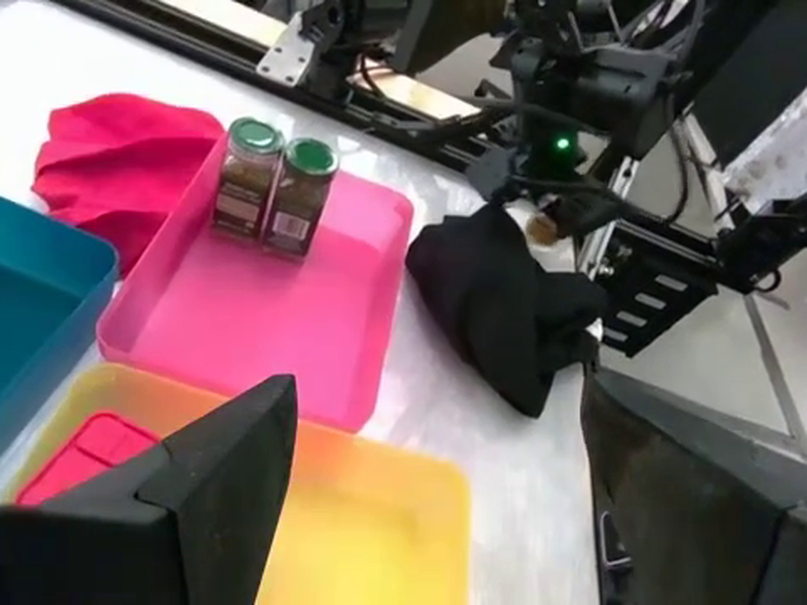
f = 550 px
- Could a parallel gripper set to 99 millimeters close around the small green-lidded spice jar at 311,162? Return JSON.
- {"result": true}
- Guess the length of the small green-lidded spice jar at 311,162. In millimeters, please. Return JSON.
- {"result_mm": 105}
